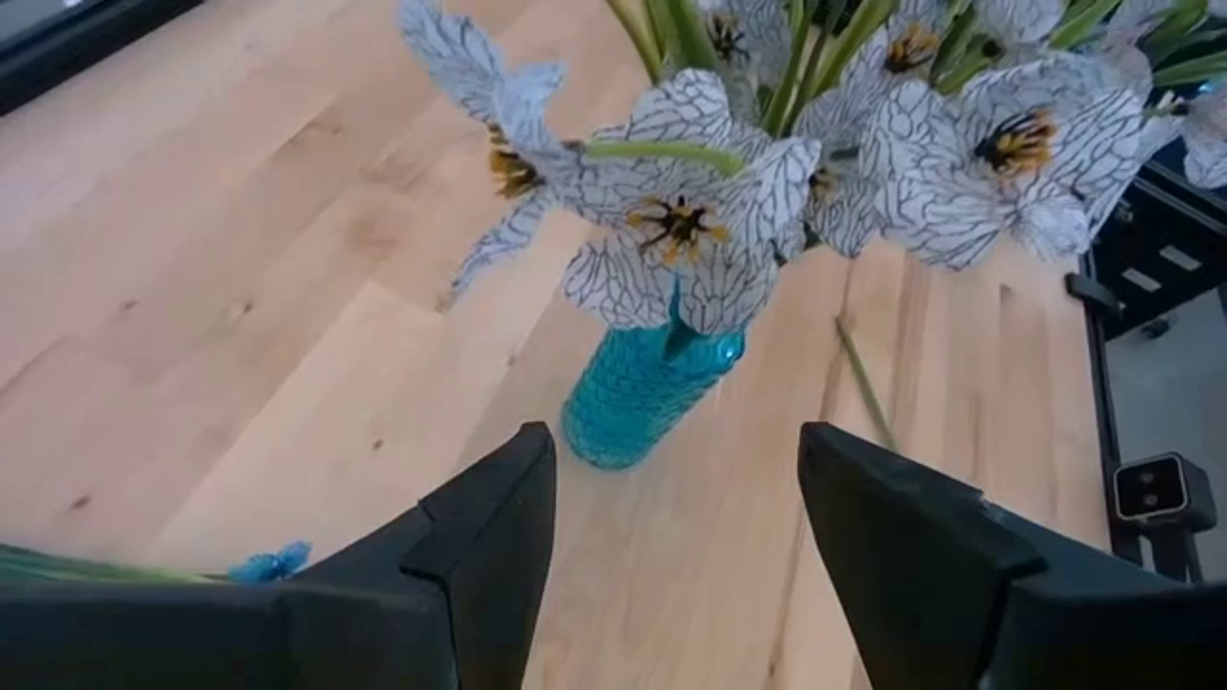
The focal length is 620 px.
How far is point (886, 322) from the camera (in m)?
0.471
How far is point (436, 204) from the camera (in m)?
0.392
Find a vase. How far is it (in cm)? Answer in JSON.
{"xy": [643, 384], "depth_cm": 26.6}
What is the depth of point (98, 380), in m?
0.282
